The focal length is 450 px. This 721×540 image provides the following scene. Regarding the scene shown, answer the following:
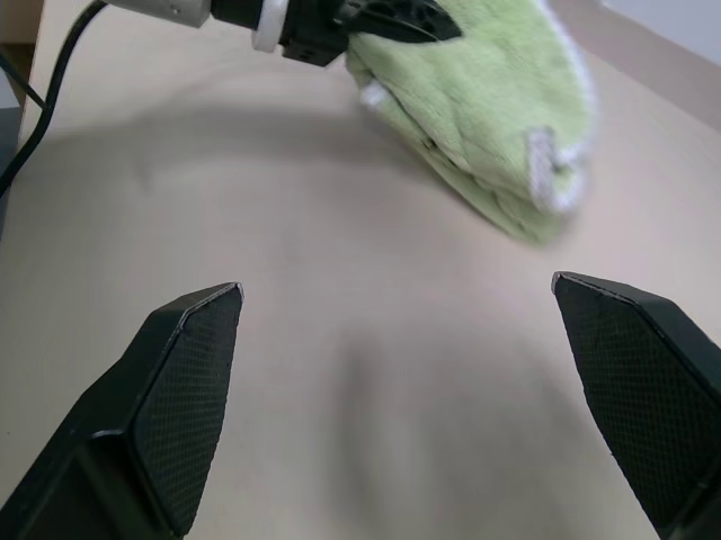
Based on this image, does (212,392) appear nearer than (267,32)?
Yes

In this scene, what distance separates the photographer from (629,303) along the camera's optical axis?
76mm

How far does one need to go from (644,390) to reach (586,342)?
19 millimetres

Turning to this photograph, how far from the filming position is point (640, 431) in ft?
0.235

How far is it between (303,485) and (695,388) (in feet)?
0.413

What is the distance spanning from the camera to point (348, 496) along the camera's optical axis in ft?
0.494

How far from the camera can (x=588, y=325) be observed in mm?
88

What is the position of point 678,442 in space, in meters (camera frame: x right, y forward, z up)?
(0.047, 0.063, -0.025)

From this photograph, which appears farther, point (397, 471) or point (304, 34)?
point (304, 34)

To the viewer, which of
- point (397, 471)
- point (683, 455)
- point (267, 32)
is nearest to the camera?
point (683, 455)

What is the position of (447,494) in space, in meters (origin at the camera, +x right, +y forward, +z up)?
(0.032, 0.151, -0.077)

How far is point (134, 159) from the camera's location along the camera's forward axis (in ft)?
0.873

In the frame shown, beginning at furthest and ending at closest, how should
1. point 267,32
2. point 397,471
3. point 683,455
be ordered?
point 267,32 > point 397,471 > point 683,455

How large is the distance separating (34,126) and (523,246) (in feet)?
0.995

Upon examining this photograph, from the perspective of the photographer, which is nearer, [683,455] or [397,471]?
[683,455]

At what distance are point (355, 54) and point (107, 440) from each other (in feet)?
0.754

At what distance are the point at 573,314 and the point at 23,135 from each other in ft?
1.029

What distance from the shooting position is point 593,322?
0.086 metres

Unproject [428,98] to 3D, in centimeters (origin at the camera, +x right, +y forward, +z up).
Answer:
(3.9, 23.4, 9.0)

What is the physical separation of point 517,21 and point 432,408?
0.204 metres

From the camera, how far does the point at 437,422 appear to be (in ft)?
0.551

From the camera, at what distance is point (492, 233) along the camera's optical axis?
25.5 cm

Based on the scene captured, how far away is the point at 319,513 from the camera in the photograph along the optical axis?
5.76 inches
